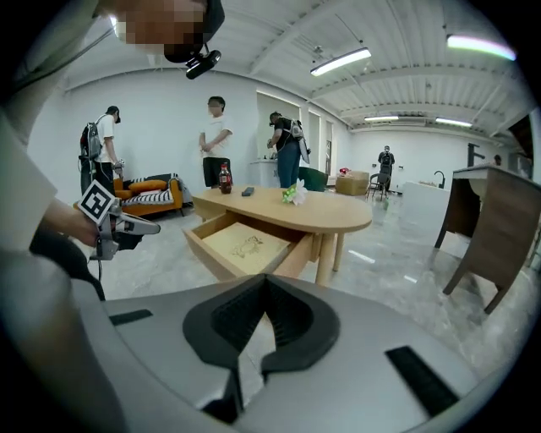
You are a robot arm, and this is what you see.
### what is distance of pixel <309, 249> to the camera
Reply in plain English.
Its depth is about 0.32 m.

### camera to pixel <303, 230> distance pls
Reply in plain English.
That's 0.29 m.

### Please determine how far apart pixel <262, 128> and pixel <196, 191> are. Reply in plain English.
Roughly 2.05 m.

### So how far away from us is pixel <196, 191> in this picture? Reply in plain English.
2.23 m from the camera.

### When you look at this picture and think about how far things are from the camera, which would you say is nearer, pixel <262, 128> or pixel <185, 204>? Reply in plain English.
That's pixel <185, 204>.

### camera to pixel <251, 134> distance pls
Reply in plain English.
Depth: 2.54 m.

